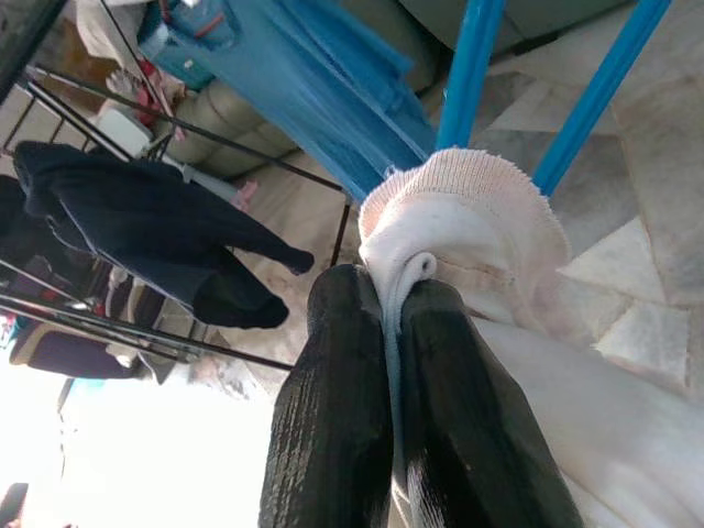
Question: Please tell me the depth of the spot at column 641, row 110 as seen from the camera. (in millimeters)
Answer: 862 mm

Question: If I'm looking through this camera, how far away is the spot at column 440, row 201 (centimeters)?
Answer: 9.7 cm

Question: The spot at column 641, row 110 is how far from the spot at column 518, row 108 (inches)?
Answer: 10.9 in

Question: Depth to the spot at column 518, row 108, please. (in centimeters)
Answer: 107.0 cm

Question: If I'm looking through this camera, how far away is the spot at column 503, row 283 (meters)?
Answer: 0.112 m

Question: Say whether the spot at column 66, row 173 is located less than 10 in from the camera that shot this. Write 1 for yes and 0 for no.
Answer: 0

